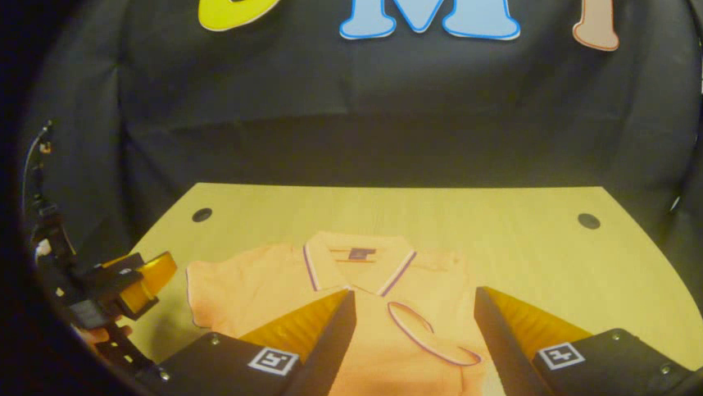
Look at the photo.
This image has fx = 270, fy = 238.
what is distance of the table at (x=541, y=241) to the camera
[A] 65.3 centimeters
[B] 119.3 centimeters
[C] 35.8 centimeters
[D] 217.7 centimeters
[C]
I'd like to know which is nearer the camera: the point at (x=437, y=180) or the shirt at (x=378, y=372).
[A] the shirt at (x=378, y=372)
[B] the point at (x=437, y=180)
[A]
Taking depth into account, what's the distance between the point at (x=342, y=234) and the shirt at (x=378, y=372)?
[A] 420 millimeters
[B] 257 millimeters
[B]
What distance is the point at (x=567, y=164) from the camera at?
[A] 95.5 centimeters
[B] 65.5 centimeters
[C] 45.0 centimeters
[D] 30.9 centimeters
[C]
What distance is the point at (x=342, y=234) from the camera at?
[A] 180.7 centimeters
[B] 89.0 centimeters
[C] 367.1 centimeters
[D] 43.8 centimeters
[D]
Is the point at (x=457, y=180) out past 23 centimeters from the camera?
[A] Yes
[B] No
[A]
